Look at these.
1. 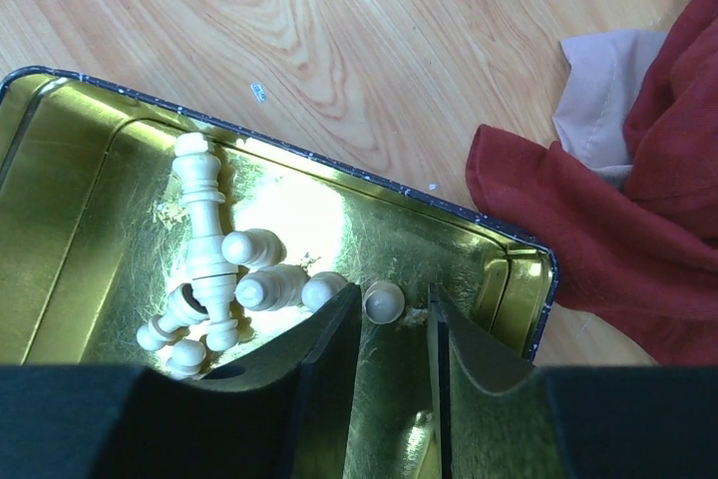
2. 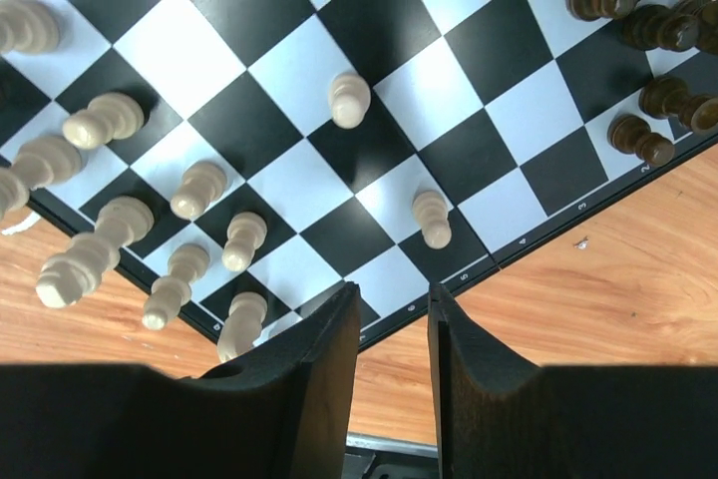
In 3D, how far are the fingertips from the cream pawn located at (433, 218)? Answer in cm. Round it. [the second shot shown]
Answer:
4 cm
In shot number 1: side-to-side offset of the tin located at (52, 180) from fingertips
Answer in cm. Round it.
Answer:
Left by 12 cm
